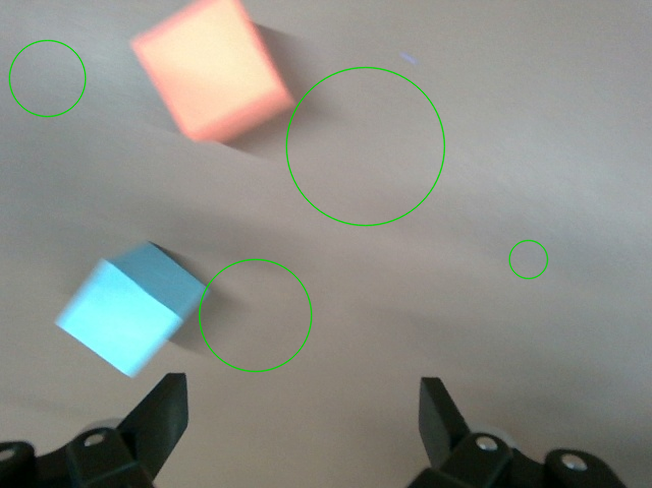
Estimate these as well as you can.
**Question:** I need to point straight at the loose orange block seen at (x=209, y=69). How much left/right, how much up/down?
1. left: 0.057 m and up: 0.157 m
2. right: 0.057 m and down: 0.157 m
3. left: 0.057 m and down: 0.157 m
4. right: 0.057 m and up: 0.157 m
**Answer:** 1

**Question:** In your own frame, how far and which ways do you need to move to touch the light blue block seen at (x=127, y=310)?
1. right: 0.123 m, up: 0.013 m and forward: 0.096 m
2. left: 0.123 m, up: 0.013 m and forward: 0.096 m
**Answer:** 2

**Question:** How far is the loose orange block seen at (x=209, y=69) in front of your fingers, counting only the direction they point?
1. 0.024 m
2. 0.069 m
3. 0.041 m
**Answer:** 2

